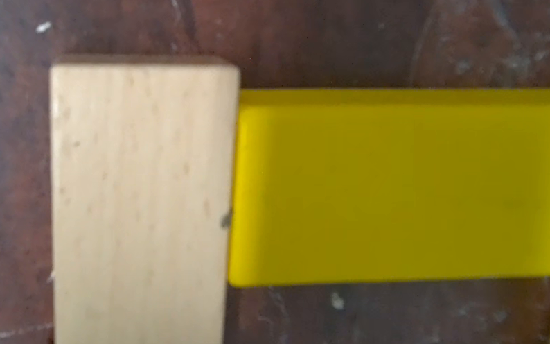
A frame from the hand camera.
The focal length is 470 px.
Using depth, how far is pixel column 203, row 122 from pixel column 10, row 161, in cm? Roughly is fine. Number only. 4
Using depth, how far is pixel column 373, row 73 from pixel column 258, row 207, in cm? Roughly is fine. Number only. 3
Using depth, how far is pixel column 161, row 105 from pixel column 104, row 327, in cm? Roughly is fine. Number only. 4
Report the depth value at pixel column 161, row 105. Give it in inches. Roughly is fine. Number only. 3
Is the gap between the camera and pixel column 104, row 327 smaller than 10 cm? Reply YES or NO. YES.
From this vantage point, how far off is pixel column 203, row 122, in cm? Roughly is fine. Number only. 7
